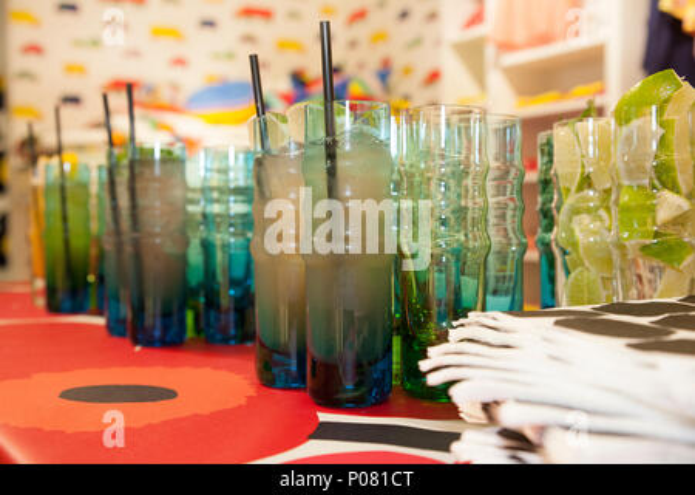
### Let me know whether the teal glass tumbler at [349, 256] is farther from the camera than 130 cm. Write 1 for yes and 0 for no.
0

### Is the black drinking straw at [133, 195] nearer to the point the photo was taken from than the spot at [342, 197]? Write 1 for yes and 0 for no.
0

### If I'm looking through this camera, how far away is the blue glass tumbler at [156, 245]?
73.5 cm

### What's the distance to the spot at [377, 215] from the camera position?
57.2 cm

